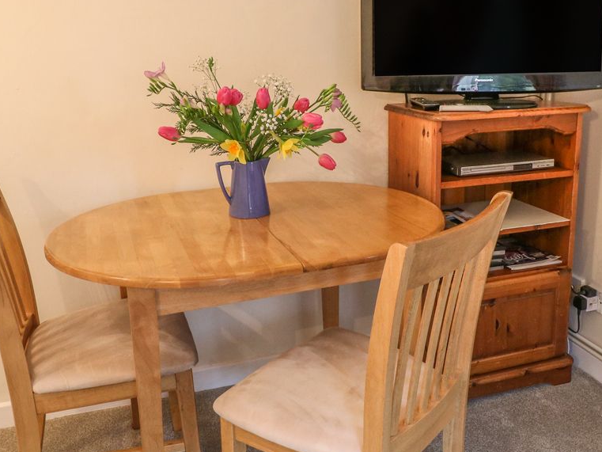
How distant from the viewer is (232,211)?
187 centimetres

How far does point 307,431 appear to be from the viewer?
135 centimetres

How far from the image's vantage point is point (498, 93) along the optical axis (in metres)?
2.14

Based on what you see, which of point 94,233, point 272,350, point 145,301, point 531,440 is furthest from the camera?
point 272,350

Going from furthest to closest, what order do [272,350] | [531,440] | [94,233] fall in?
1. [272,350]
2. [531,440]
3. [94,233]

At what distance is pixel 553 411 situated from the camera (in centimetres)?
222

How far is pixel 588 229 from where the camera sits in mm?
2426

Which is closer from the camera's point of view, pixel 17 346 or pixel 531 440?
pixel 17 346

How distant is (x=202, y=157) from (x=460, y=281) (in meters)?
1.20

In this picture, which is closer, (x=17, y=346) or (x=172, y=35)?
(x=17, y=346)

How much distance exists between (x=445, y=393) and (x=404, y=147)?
40.2 inches

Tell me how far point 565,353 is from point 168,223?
153 centimetres

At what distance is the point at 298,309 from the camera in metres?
2.51

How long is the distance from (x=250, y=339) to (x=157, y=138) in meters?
0.82

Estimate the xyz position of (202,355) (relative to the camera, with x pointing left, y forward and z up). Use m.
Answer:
(0.35, 2.45, -0.47)

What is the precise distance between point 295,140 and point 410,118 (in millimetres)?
635

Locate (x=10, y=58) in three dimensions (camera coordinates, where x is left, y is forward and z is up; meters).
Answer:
(0.87, 2.01, 0.51)

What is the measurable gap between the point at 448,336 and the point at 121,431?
132 centimetres

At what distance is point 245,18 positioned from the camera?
7.15 feet

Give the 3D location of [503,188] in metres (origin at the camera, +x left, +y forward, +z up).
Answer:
(-0.81, 2.56, 0.15)

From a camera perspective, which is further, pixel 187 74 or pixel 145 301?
pixel 187 74

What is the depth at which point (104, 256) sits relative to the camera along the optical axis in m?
1.56

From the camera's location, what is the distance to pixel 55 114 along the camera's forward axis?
6.83 ft
